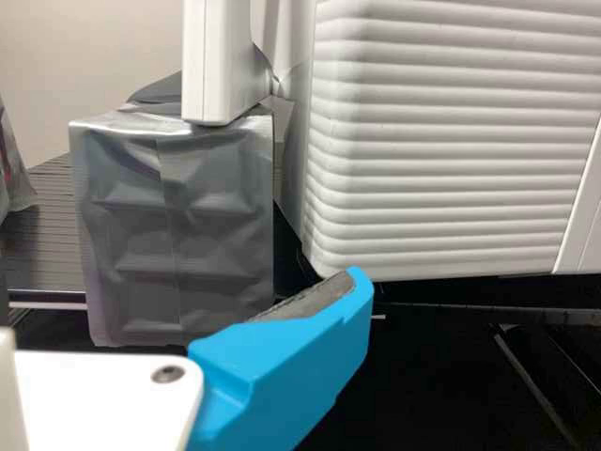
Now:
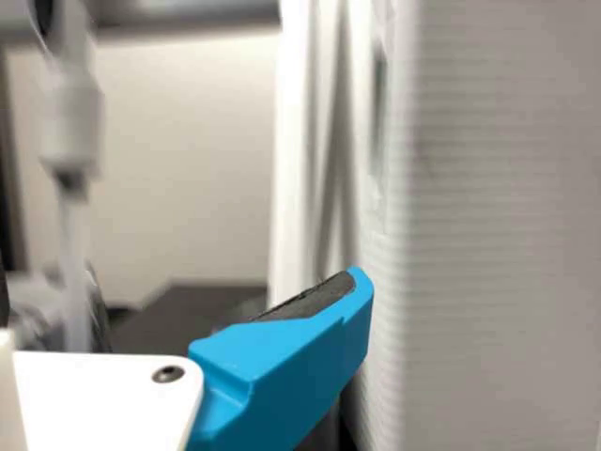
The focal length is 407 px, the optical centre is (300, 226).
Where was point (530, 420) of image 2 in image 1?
[491, 146]
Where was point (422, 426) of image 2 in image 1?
[364, 150]
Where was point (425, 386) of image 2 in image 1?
[373, 94]
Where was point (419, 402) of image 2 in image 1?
[363, 117]
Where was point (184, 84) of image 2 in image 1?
out of view
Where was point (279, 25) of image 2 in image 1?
out of view
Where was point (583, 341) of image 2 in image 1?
[573, 35]
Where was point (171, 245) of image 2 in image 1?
[100, 91]
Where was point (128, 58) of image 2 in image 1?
out of view
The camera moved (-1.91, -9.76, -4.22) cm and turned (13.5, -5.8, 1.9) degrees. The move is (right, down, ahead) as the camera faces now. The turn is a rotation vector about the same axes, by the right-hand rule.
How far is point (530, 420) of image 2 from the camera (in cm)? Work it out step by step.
Match in image 1: (491, 146)
Lens distortion: small
With the camera's turn undone = (491, 146) rotated by (-13.5, 5.8, -1.9) degrees = (538, 234)
Shift in y = 234 − 420 = -186 px
Pixels from centre = 234 − 226 = 8 px
Depth = (focal length × move down − pixels from centre × move ahead) / shift = (407 × (-9.76) − 8 × (-4.22)) / (-186) = (-3972.32 − (-33.76)) / (-186) = -3938.56 / (-186) = 21.2 cm
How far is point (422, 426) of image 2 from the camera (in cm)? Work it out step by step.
Match in image 1: (364, 150)
Lens distortion: small
With the camera's turn undone = (364, 150) rotated by (-13.5, 5.8, -1.9) degrees = (405, 244)
Shift in y = 244 − 426 = -182 px
Pixels from centre = 244 − 226 = 18 px
Depth = (focal length × move down − pixels from centre × move ahead) / shift = (407 × (-9.76) − 18 × (-4.22)) / (-182) = (-3972.32 − (-75.96)) / (-182) = -3896.36 / (-182) = 21.4 cm
